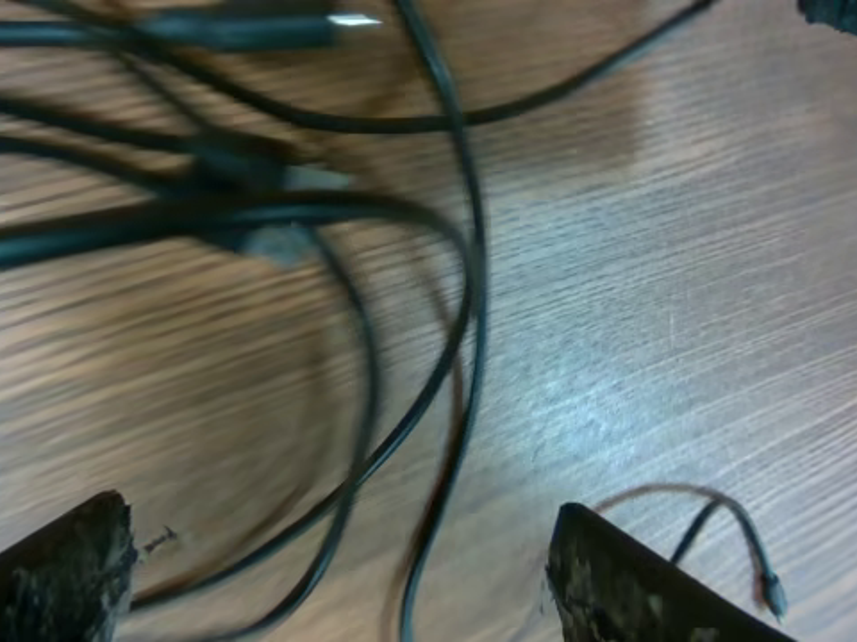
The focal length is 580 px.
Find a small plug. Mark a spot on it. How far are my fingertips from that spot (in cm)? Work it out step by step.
Where the fingertips would meet: at (343, 527), depth ≈ 9.5 cm
Small plug: at (234, 25), depth ≈ 11.7 cm
Forward = object depth − fingertip depth = 11.7 − 9.5 = 2.2 cm
Right of the fingertips ≈ -2.2 cm
Down from the fingertips ≈ -9.4 cm
Straight-line distance = √(forward² + right² + down²) = √(2.2² + (-2.2)² + (-9.4)²) = 9.9 cm
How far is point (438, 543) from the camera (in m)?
0.173
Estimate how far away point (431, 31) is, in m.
0.134
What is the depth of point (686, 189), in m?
0.179
